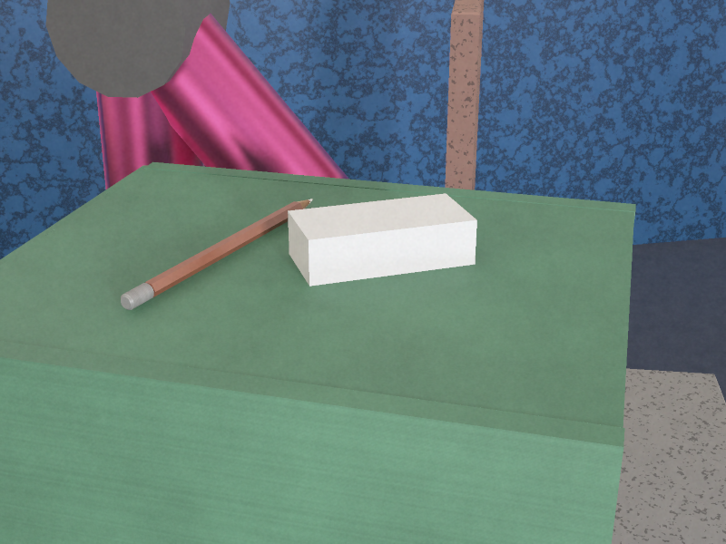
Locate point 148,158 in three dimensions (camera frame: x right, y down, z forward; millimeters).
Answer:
(-154, -82, 710)

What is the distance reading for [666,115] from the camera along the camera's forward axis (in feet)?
13.413

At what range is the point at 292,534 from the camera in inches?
14.58

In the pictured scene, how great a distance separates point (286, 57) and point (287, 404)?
344.9 centimetres

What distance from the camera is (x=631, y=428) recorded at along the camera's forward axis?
4.373 ft

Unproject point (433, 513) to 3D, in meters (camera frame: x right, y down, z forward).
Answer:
(0.025, 0.085, 0.350)

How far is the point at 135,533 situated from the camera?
39.2cm

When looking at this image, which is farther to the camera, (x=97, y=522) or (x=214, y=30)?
(x=214, y=30)

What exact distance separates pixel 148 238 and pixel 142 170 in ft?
0.353

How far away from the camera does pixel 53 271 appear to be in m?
0.447

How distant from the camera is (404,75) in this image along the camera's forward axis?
12.462ft

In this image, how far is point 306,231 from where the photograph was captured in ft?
1.419

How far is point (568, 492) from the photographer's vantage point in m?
0.331

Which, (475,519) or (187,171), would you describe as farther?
(187,171)

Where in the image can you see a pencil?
[207,257]

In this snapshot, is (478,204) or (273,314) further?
(478,204)

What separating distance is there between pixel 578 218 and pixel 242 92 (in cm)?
27.9

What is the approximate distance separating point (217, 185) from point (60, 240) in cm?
10.4
